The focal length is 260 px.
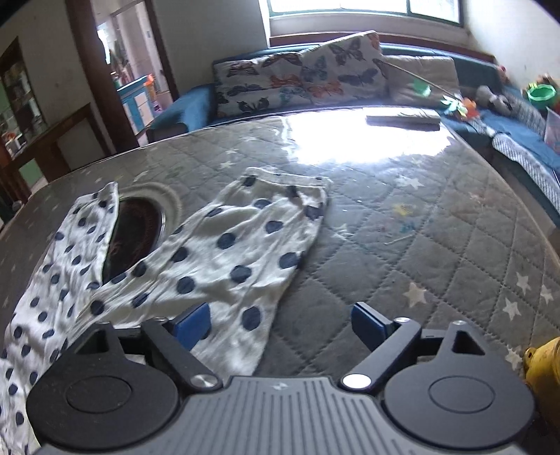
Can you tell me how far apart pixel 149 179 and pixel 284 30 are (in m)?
2.328

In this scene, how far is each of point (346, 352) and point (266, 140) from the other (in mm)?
357

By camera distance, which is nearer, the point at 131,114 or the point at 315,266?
the point at 315,266

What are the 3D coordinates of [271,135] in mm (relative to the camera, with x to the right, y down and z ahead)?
(-17, -190, 423)

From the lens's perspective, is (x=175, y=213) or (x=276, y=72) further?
(x=276, y=72)

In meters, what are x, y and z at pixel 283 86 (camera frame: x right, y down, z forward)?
(0.017, -1.011, 1.437)

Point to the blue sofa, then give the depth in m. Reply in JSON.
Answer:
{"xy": [181, 108], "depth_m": 1.186}

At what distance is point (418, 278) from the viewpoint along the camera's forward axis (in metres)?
0.197

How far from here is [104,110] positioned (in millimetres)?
1816

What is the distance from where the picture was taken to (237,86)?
1.449m

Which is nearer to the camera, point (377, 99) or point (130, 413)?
point (130, 413)

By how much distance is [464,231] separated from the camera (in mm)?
220

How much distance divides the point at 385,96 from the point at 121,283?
1.771 m

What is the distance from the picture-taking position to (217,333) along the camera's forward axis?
0.192m

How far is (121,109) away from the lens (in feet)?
6.621

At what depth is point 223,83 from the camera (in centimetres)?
146.8

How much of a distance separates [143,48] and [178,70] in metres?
2.546

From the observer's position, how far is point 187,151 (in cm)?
44.3
